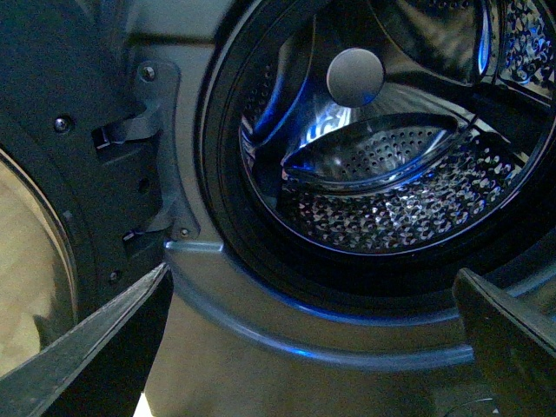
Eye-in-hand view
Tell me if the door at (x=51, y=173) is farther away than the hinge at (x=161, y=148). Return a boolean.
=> False
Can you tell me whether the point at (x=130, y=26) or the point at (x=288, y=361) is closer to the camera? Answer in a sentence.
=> Of the point at (x=130, y=26) and the point at (x=288, y=361), nearest the camera position is the point at (x=130, y=26).
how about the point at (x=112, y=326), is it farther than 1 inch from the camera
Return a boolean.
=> True
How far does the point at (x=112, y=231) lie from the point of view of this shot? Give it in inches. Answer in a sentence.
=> The estimated depth of the point at (x=112, y=231) from the camera is 9.9 inches.
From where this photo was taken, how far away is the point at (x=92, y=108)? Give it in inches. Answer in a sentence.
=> In camera coordinates, the point at (x=92, y=108) has a depth of 8.5 inches.
